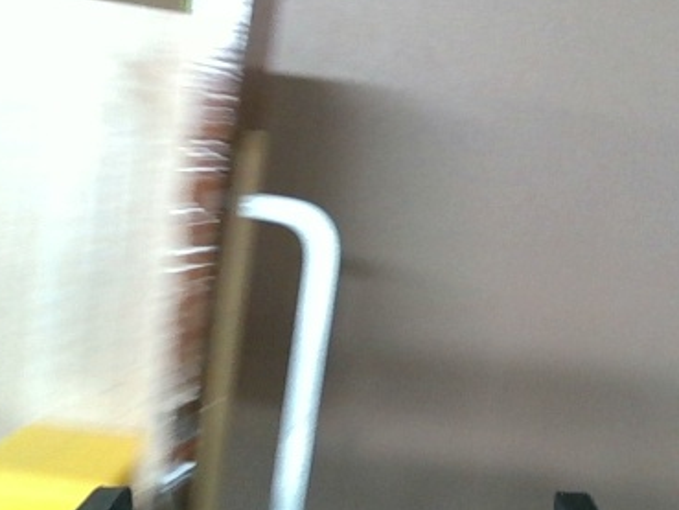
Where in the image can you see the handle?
[297,394]

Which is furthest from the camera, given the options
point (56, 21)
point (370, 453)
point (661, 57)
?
point (370, 453)

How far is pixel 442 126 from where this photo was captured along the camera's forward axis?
372 millimetres

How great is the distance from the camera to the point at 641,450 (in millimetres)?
378

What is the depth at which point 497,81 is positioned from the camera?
0.37 metres

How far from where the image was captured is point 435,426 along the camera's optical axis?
1.273ft

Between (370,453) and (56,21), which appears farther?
(370,453)

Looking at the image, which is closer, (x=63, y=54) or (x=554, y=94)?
(x=63, y=54)

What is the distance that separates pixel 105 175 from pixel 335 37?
0.16 m

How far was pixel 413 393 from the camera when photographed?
387 millimetres

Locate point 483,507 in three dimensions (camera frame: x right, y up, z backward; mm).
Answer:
(79, -139, -390)

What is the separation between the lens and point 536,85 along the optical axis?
0.36 m

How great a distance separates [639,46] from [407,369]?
20.9cm

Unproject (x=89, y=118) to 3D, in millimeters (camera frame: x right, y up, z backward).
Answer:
(-91, 50, -267)

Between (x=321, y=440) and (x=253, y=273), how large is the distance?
0.10m

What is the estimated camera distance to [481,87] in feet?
1.21

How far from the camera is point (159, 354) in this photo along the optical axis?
274 millimetres

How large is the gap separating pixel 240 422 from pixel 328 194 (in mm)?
134
